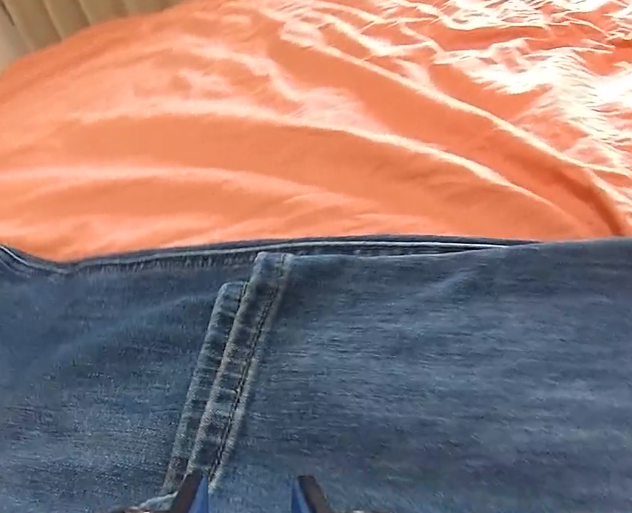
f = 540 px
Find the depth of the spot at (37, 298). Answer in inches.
13 inches

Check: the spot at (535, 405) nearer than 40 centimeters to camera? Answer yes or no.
yes

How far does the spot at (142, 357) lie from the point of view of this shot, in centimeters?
27 centimeters

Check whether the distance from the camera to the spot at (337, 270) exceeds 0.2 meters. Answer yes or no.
yes

